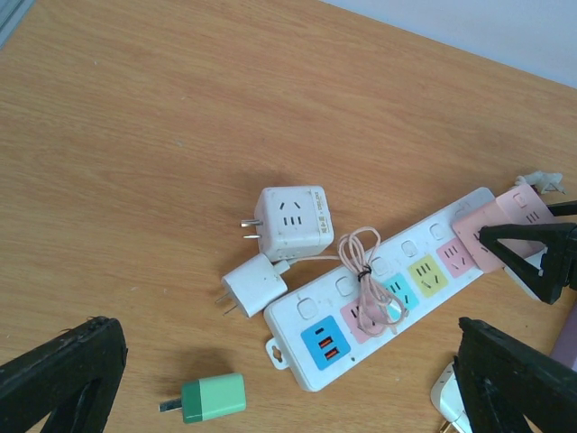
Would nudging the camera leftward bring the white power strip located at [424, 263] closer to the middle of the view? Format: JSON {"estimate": "no"}
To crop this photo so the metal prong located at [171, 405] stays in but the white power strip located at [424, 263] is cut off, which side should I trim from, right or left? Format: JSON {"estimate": "right"}
